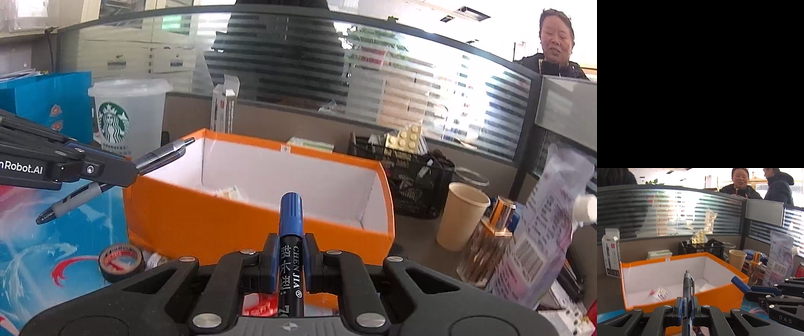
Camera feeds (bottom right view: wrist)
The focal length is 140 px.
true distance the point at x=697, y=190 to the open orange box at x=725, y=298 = 0.49m
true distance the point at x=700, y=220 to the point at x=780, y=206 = 0.41m
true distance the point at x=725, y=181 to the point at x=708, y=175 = 0.86m
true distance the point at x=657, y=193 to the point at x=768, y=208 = 0.54m
